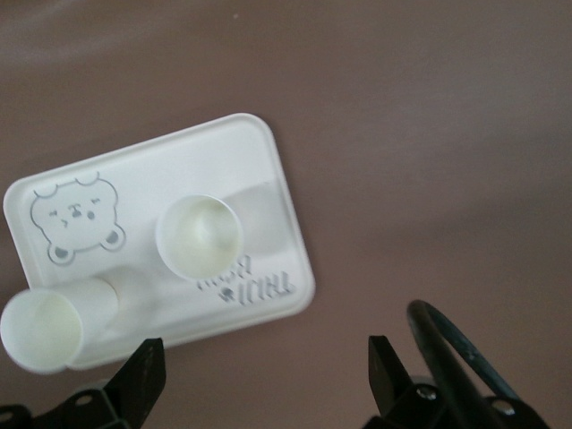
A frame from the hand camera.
(1) What is the true 3D distance from the spot at x=112, y=360 to the spot at x=243, y=331? Tell me briefly.
Solution: They're about 0.157 m apart.
(2) What's the camera depth reading for the spot at x=243, y=331? Tell me briefly.
Solution: Looks like 0.387 m.
(3) Tell me how far it is between the spot at x=413, y=175 and the spot at x=52, y=310. Tell me briefly.
Solution: Roughly 0.382 m in a straight line.
(4) Camera-to-spot at x=413, y=175 range? Tell me briefly.
Solution: Looks like 0.365 m.
(5) If I drew a straight line from the spot at x=530, y=269 to the spot at x=371, y=287, how long would it be? Tell me briefly.
Solution: I get 0.171 m.
(6) Is the spot at x=371, y=287 less than 0.8 m out from the lens?
Solution: yes
(7) What's the depth to the spot at x=52, y=310? Tell me briefly.
Solution: It's 0.327 m away.
